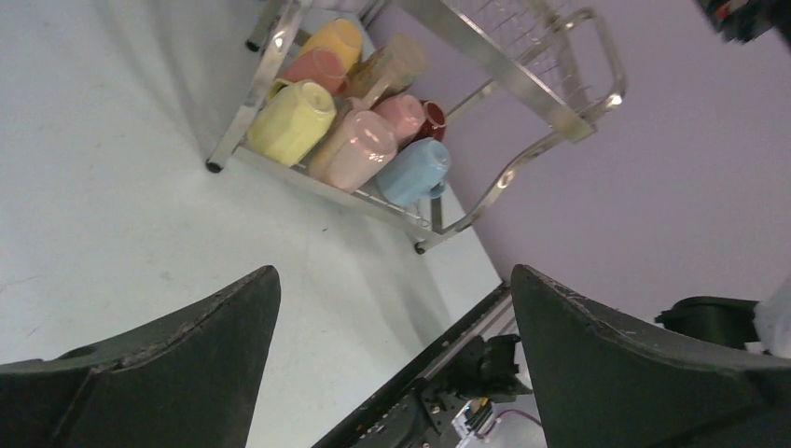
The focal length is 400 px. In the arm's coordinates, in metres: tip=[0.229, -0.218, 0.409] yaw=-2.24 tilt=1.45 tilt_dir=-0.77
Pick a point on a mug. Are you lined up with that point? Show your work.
Mug: pixel (289, 125)
Where the gripper would land, going straight down: (162, 394)
Gap right in the picture ≈ 0.039 m
Gap up in the picture ≈ 0.305 m
Picture right, in the arm's axes = (cos(yaw), sin(yaw)) = (cos(-2.24), sin(-2.24)) = (-0.620, -0.784)
Picture up, in the arm's axes = (-sin(yaw), cos(yaw)) = (0.784, -0.620)
Move = gap right × picture right + gap up × picture up = 0.039 × (-0.620, -0.784) + 0.305 × (0.784, -0.620) = (0.215, -0.220) m
Goal = tip + move = (0.229, -0.218) + (0.215, -0.220) = (0.444, -0.438) m
Length of the move = √(0.215² + (-0.220)²) = 0.308 m
Lined up (within 0.02 m)? 0.308 ≥ 0.02, so no
